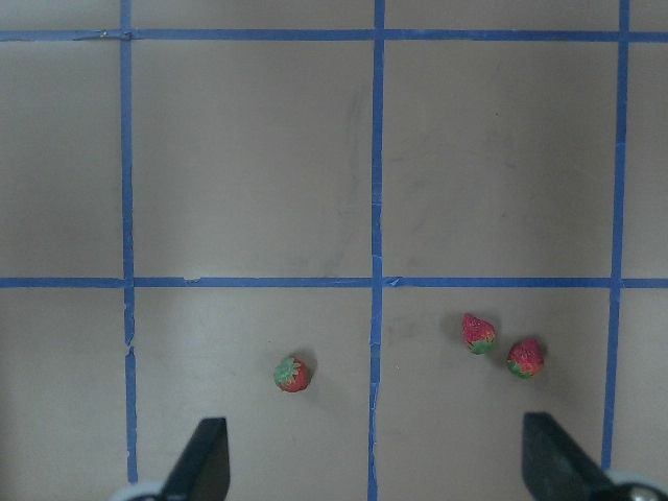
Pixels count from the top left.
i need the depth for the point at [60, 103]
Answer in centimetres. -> 45.8
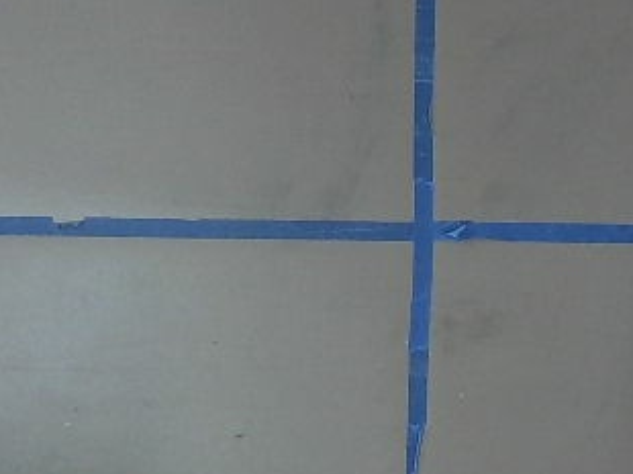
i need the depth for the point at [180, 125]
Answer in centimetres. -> 47.7
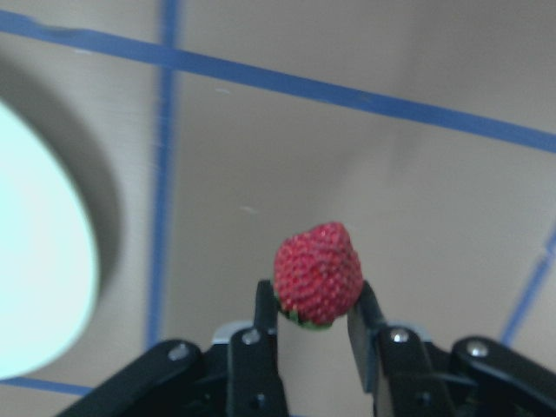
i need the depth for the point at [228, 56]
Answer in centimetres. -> 19.6
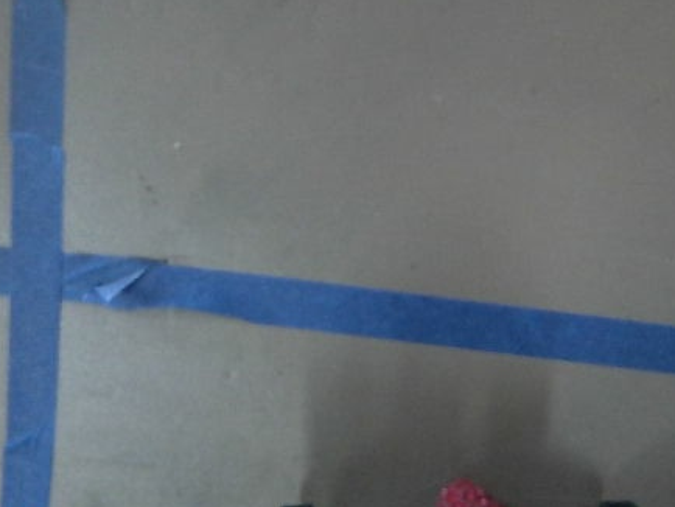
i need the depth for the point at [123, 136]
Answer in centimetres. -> 14.1
